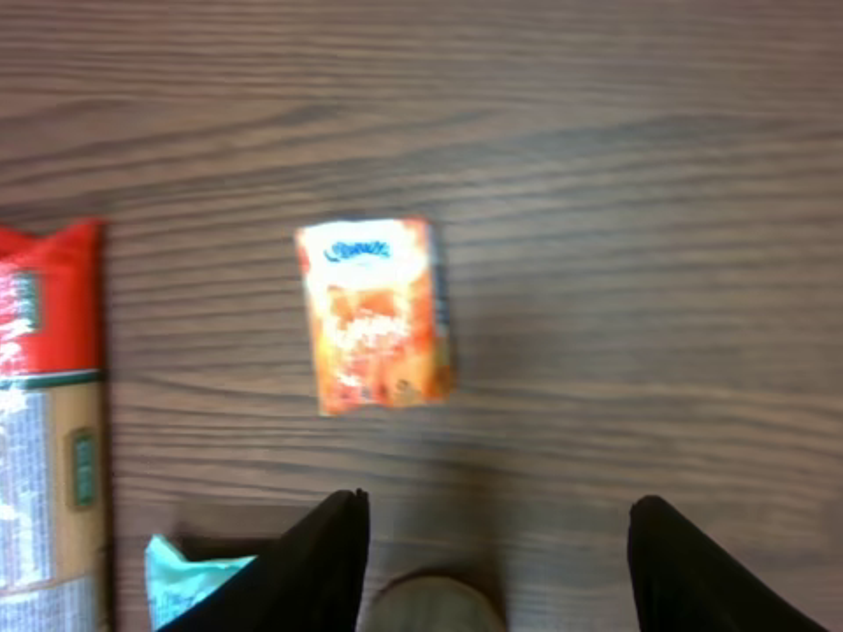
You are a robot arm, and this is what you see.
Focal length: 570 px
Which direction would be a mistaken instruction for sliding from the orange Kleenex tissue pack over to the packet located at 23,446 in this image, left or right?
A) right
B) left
A
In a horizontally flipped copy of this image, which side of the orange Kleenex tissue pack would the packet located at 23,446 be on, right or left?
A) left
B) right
B
